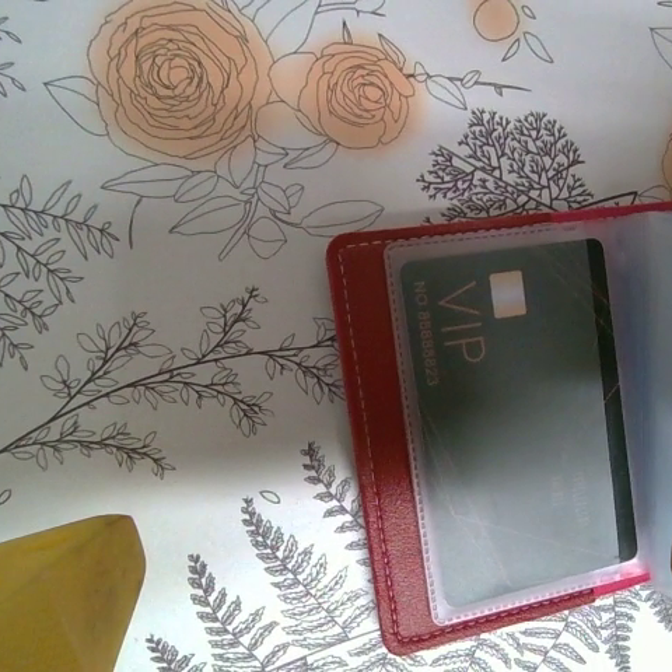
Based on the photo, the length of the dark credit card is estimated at 8.6 centimeters.
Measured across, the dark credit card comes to 5.3 centimeters.
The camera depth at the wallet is 13.6 centimeters.
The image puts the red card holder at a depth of 12.8 centimeters.
